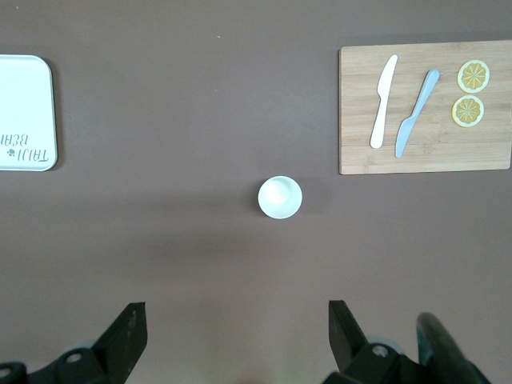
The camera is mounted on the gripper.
how far forward along the gripper's pointing direction is the cup seen at x=280, y=196 relative to the finger tips
Round it.

16 inches

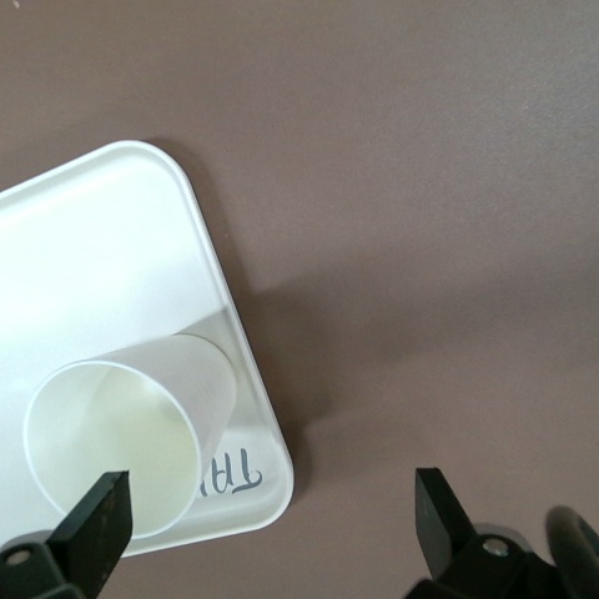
how far forward along the gripper's pointing direction is the tray seen at x=86, y=261 relative to the finger tips
Round it.

4 inches

